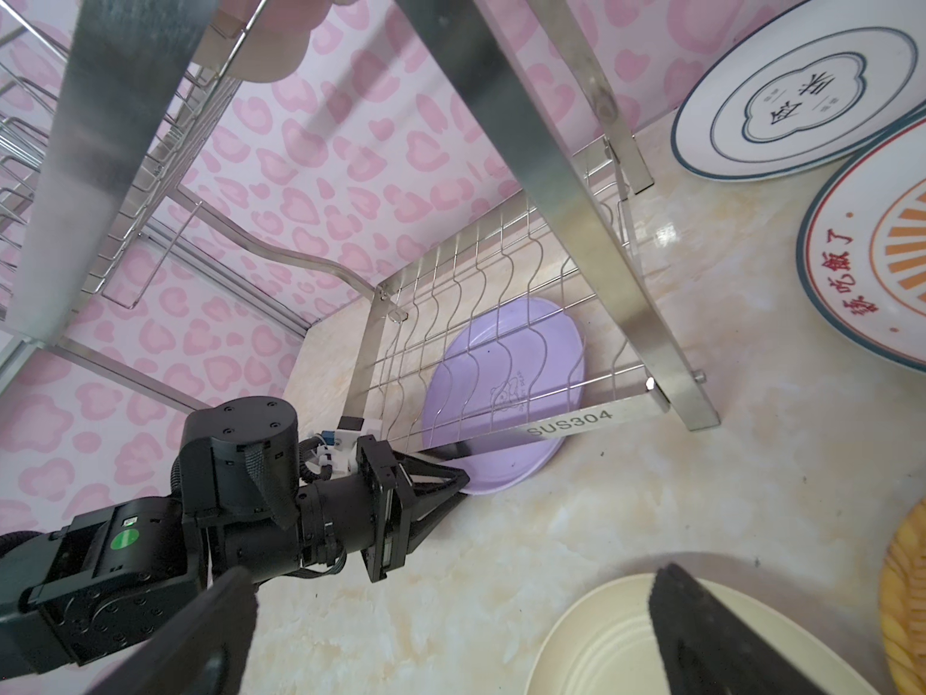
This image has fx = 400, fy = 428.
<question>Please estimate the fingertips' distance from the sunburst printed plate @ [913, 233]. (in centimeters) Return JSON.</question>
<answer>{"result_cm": 35.3}</answer>
